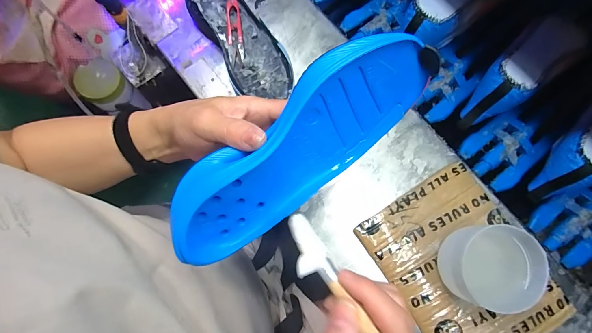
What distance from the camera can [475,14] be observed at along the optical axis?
50.1 centimetres

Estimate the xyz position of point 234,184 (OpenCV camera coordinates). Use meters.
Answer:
(-0.050, 0.015, 0.254)

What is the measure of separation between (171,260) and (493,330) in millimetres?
395

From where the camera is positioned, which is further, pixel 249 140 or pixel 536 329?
pixel 536 329

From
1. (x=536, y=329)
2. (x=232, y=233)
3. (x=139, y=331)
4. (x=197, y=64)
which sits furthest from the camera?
(x=197, y=64)

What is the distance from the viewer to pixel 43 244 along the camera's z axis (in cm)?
21.2

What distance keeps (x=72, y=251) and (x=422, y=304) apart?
15.14 inches

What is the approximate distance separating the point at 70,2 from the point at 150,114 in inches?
22.07

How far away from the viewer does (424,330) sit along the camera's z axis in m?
0.389

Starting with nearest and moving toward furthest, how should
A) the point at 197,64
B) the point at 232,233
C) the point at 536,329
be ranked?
the point at 232,233
the point at 536,329
the point at 197,64

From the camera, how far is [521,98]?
423 mm

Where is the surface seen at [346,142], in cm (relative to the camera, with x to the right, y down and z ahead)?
(4.7, -2.1, 28.8)

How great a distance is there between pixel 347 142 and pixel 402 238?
194 mm

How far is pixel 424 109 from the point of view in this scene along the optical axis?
0.514 metres

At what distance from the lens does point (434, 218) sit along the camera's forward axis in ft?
1.369

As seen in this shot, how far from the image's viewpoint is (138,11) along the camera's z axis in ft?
1.719

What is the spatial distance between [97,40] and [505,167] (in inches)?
33.20

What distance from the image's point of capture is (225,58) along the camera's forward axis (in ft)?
1.533

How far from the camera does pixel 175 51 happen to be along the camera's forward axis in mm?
507

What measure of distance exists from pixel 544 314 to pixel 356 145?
0.339 m

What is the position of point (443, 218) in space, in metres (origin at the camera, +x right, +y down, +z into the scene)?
(0.198, 0.071, 0.417)

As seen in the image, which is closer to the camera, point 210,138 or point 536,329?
point 210,138
